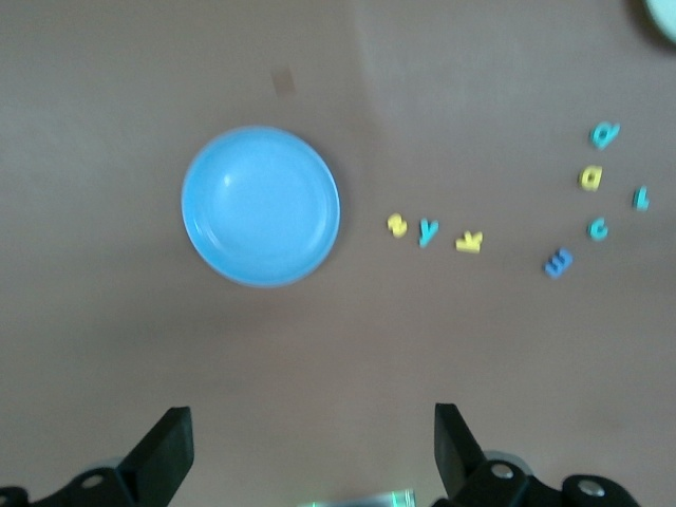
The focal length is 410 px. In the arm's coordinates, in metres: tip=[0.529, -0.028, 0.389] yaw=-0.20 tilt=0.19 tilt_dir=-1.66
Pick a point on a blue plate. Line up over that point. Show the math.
Blue plate: pixel (259, 200)
Spot straight below the gripper: (326, 226)
Offset right in the picture ≈ -0.087 m
Offset up in the picture ≈ 0.034 m
Picture right, in the arm's axes = (cos(yaw), sin(yaw)) = (cos(-0.20), sin(-0.20)) = (0.980, -0.199)
Picture up, in the arm's axes = (-sin(yaw), cos(yaw)) = (0.199, 0.980)
Move = offset right · picture right + offset up · picture up = -0.087 · (0.980, -0.199) + 0.034 · (0.199, 0.980) = (-0.078, 0.051) m
New position = tip + move = (0.529, -0.028) + (-0.078, 0.051) = (0.451, 0.023) m
Length of the move = √((-0.078)² + 0.051²) = 0.093 m
Already lined up (within 0.02 m)? 0.093 ≥ 0.02, so no
